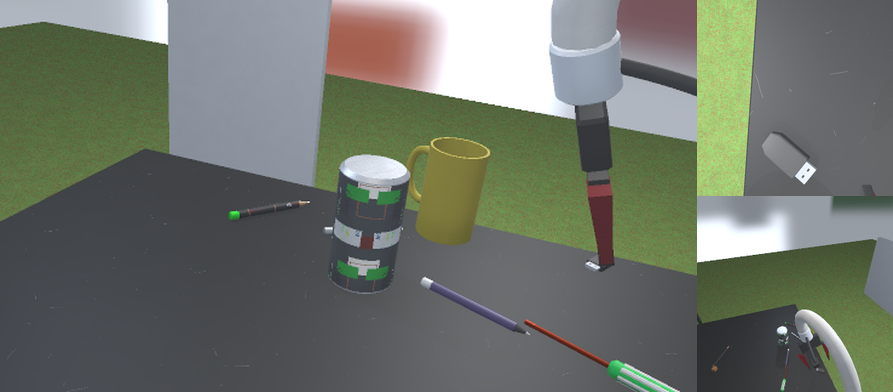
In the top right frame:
remaining gripper advance to the plug at pixel <788, 156>? Answer in a sentence.
=> The axial distance from the jaws to the plug at pixel <788, 156> is 0.038 m.
Do we move right or left to line up with the plug at pixel <788, 156>? Answer in a sentence.
=> In the photo, the plug at pixel <788, 156> is found to the right of the gripper.
